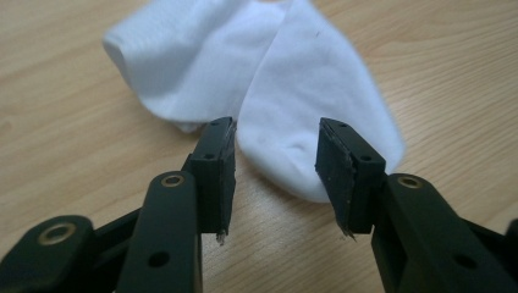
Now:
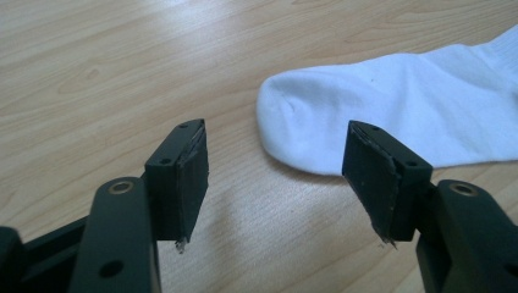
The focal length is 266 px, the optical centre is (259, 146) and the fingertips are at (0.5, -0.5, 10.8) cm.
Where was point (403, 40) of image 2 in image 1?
[386, 81]
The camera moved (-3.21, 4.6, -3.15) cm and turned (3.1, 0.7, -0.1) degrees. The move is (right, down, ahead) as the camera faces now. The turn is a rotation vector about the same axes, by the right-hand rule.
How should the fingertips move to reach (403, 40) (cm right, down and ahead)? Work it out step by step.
Same point in image 1: (386, 81)
Lens distortion: small
Corrected for the turn = (386, 81) rotated by (-3.1, -0.7, 0.1) degrees = (381, 97)
Shift in y = 97 - 40 = 57 px
Pixels from centre = 97 - 146 = -49 px
Depth = (focal length · move down - pixels from centre · move ahead) / shift = (266 · 4.6 - (-49) · (-3.15)) / 57 = (1223.6 - 154.35) / 57 = 1069.25 / 57 = 18.8 cm
Right of the camera ≈ 10.3 cm
Down from the camera ≈ -7.6 cm
Offset = (right, down, depth) - fingertips = (10.3, -7.6, 18.8) - (0.5, -0.5, 10.8) = (9.8, -7.1, 8.0) cm
Between the fingers? no
